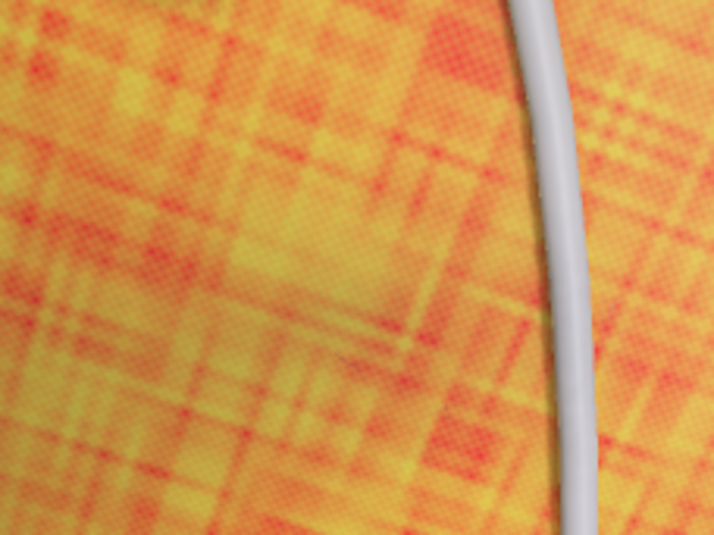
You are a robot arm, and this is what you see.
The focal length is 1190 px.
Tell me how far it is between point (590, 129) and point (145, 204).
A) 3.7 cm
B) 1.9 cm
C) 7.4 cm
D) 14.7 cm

C

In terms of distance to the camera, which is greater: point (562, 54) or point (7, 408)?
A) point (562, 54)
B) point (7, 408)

B

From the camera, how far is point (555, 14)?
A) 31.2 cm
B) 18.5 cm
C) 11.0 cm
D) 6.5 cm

B

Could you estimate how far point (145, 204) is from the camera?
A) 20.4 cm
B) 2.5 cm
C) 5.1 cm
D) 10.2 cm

A

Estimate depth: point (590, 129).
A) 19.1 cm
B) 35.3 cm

A

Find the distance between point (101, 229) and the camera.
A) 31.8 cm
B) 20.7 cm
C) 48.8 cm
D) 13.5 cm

B

